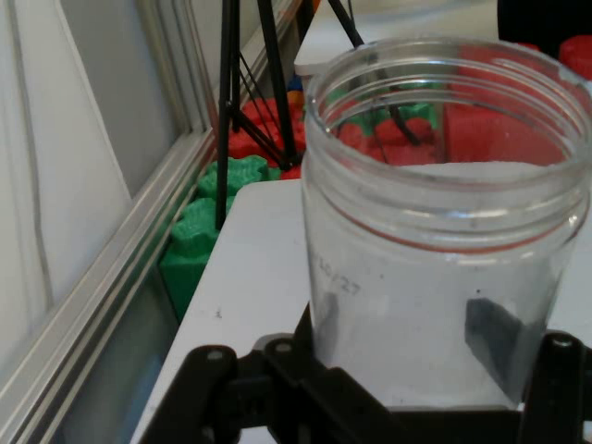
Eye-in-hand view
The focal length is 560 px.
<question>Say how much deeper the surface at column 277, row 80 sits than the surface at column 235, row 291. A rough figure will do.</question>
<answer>11 in</answer>
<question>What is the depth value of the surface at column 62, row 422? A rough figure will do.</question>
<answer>24 in</answer>
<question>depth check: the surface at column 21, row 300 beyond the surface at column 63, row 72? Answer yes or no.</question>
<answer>no</answer>
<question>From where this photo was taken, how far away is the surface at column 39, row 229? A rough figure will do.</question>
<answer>28 in</answer>
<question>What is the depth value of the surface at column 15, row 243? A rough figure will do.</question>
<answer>26 in</answer>
